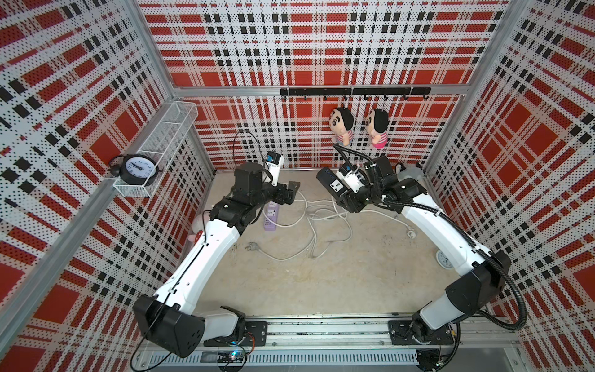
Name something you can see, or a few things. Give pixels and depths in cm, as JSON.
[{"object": "blue shorts hanging doll", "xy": [341, 121], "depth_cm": 92.6}, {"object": "green circuit board", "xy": [239, 355], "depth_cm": 70.0}, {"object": "pink skirt hanging doll", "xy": [377, 123], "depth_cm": 94.2}, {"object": "white wire shelf basket", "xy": [180, 118], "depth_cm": 90.2}]
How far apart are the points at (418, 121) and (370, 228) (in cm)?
54.7
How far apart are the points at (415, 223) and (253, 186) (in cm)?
39.4
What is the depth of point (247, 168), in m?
0.541
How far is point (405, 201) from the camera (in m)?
0.520
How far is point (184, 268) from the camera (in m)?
0.429
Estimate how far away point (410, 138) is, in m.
1.134
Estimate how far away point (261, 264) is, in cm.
90.8
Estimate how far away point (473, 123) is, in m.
0.930
